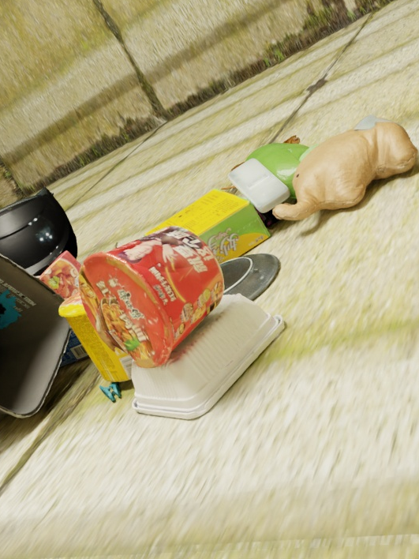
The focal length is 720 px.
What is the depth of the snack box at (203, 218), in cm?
119.9
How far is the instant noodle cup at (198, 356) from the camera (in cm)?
83.3
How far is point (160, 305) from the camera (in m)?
0.73
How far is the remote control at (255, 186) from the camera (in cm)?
113.8
